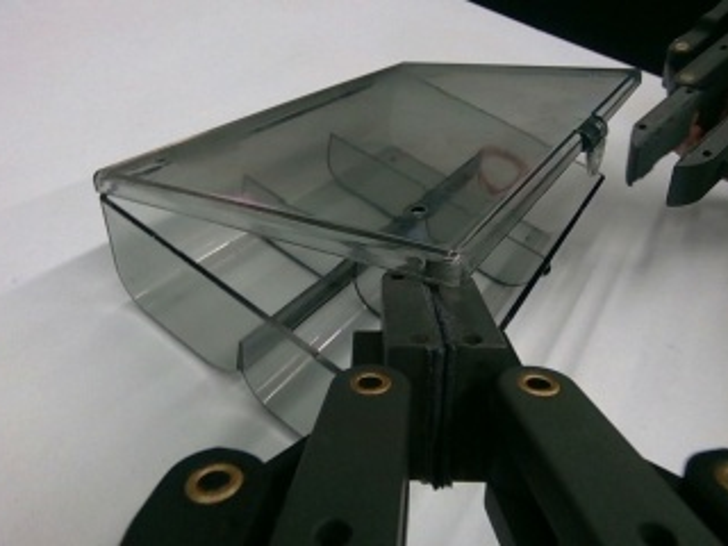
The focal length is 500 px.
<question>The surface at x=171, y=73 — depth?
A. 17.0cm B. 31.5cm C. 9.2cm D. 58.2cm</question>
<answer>B. 31.5cm</answer>
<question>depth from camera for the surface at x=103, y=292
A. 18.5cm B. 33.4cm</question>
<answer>A. 18.5cm</answer>
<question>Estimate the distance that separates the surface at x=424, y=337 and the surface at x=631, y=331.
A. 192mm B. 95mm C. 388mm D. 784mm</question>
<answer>A. 192mm</answer>
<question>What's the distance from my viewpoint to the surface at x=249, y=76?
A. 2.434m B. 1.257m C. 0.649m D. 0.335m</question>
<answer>D. 0.335m</answer>
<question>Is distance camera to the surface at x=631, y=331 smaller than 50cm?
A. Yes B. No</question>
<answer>A. Yes</answer>
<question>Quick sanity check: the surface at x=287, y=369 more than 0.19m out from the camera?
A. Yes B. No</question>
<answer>B. No</answer>
